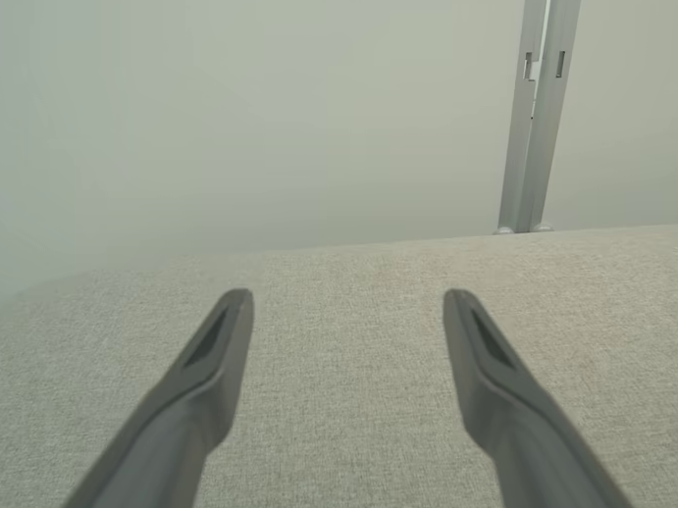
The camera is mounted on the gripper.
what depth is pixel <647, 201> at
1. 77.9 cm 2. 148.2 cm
1
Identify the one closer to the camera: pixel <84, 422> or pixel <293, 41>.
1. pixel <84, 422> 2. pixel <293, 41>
1
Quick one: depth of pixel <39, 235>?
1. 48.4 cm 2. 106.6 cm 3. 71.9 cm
3
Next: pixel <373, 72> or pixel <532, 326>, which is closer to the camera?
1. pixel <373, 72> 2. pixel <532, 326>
2
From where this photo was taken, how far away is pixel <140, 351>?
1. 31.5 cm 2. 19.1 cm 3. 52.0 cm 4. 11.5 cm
1
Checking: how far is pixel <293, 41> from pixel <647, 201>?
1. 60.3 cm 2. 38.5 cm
1
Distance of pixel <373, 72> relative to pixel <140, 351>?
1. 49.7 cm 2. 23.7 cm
1
